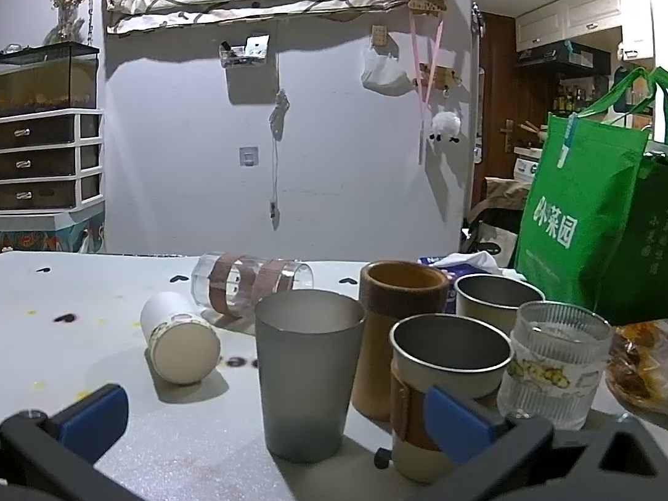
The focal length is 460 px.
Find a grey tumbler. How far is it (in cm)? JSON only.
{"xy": [306, 374], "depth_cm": 28.0}
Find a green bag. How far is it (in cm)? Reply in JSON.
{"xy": [610, 217], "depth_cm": 39.4}
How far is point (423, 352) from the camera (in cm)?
30.6
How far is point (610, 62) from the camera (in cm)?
220.5
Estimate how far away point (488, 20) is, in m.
2.811
